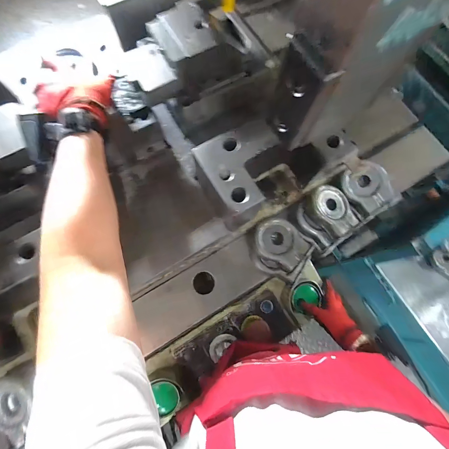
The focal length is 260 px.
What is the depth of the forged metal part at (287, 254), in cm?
58.4
